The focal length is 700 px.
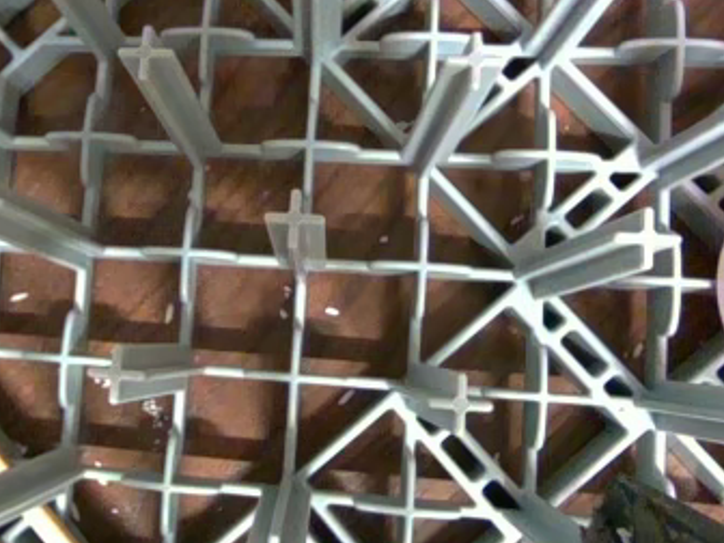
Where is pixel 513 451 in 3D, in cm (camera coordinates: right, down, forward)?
(4.8, 5.8, 23.7)

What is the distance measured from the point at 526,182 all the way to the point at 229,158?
10.3 centimetres

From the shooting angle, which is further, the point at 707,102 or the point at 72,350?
the point at 707,102

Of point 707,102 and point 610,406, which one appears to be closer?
point 610,406

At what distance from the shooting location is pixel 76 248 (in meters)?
0.215

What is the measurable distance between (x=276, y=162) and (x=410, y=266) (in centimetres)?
6.5

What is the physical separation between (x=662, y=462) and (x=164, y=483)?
0.154m

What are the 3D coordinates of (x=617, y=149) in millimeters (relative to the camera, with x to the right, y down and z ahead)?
(82, -40, 249)

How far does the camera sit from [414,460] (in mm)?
227

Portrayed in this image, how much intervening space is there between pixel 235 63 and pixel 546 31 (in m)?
0.103

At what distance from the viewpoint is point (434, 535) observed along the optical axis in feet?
0.776

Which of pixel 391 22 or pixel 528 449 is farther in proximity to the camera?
pixel 391 22

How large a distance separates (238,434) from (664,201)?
158mm

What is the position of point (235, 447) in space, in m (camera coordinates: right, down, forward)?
(-0.044, 0.061, 0.240)

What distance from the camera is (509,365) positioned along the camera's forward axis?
0.245m

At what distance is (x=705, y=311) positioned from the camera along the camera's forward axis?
0.245 m

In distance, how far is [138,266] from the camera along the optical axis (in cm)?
24.4

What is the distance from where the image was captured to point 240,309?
24.4 cm

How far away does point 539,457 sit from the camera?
0.788ft

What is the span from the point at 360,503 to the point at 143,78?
14.2 cm

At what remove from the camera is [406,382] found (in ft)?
0.749
